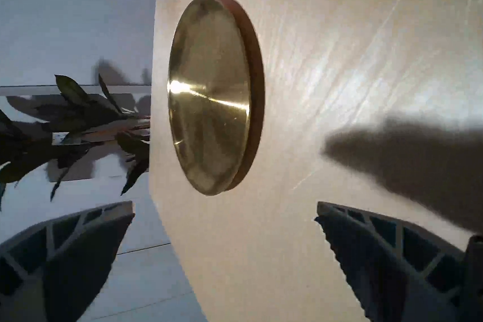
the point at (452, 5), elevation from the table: 0 millimetres
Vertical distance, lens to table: 142 millimetres
